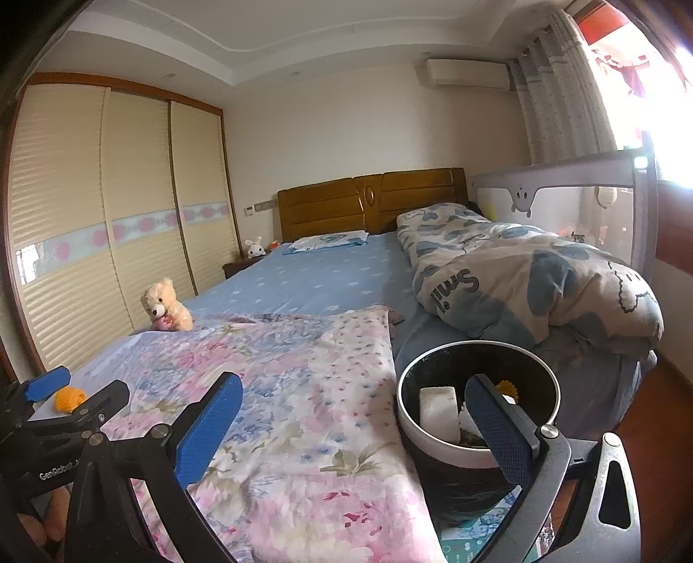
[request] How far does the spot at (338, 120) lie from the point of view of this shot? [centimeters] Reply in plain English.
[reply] Seen from the camera, the spot at (338, 120) lies at a depth of 214.0 centimeters.
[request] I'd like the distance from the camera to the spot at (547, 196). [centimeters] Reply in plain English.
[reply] The spot at (547, 196) appears at a camera distance of 90.4 centimeters.
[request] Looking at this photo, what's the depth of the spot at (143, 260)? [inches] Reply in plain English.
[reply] The distance from the camera to the spot at (143, 260) is 58.2 inches.
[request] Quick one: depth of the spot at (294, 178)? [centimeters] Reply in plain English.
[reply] The z-distance from the camera to the spot at (294, 178) is 239.3 centimeters.
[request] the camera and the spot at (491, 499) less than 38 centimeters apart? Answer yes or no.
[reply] Yes.
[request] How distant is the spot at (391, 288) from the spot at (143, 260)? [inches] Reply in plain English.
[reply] The vector from the spot at (143, 260) to the spot at (391, 288) has a length of 68.5 inches.
